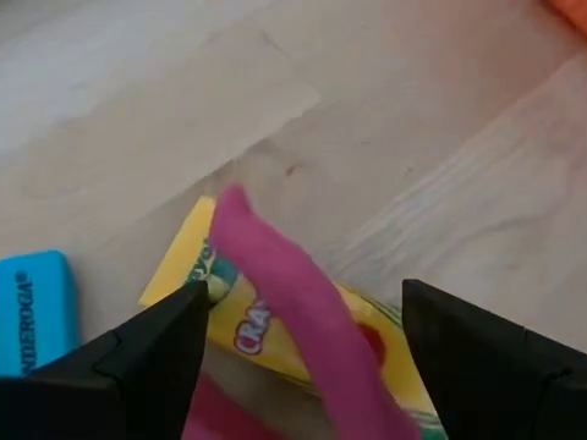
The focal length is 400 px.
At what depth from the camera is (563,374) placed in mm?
61

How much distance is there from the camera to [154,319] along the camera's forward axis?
7.8 cm

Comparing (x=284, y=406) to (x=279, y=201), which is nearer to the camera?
(x=284, y=406)

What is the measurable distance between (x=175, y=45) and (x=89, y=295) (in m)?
0.099

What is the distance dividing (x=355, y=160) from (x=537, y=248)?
72mm

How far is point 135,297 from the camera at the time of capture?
4.77 inches

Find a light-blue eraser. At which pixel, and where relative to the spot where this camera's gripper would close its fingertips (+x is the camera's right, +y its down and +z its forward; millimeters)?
[27, 311], offset (-77, 5, -5)

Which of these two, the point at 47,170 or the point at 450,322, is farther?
the point at 47,170

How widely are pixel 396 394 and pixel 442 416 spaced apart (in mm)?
16

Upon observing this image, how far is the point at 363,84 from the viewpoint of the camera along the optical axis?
159 millimetres

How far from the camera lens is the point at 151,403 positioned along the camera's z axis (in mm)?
67

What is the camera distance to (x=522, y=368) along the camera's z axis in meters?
0.065

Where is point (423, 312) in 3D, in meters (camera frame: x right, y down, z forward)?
(0.030, 0.022, 0.095)

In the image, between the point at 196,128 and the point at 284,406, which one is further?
the point at 196,128

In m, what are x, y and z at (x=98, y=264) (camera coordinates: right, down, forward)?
(-0.063, 0.014, 0.123)

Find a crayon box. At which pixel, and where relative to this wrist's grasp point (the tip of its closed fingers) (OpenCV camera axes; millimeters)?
(237, 320), offset (-18, 8, -2)

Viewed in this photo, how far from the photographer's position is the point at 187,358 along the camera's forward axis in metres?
0.085

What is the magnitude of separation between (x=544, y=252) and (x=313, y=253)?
0.276 feet

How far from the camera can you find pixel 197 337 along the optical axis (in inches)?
3.61
